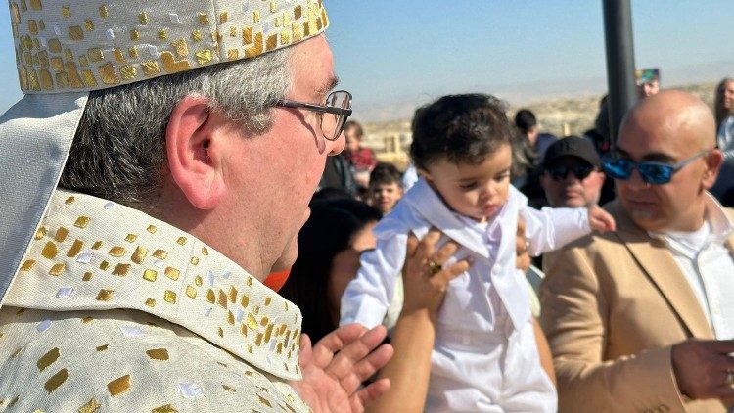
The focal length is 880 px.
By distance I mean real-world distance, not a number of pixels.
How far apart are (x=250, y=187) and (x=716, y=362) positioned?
2.18 meters

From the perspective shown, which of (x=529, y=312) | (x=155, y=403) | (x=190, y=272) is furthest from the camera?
(x=529, y=312)

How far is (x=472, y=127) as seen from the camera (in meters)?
3.27

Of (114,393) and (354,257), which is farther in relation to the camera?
(354,257)

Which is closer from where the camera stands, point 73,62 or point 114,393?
point 114,393

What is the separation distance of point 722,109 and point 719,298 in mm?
5897

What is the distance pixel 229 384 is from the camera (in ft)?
3.72

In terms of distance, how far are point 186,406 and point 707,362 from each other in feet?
8.00

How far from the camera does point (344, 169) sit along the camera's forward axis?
27.7 ft

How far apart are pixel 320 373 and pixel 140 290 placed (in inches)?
40.1

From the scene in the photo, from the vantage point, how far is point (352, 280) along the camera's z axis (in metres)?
3.23

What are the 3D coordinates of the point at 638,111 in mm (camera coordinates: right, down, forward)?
(1142, -401, 3697)

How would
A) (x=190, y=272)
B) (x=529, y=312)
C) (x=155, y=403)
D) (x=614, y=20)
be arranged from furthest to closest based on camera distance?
(x=614, y=20) > (x=529, y=312) > (x=190, y=272) > (x=155, y=403)

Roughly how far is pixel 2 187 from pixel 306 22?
1.85 ft

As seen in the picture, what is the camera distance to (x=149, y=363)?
3.59 ft

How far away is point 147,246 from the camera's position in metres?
1.22

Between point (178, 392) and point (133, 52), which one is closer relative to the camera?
point (178, 392)

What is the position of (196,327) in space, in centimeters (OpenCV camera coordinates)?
(-23, 17, 121)

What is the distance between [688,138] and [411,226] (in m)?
1.27

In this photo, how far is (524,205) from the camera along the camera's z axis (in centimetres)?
362

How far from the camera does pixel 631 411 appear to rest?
3264mm

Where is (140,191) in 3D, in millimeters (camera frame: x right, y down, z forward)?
(-340, -23, 1319)

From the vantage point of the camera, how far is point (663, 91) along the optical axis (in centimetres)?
385
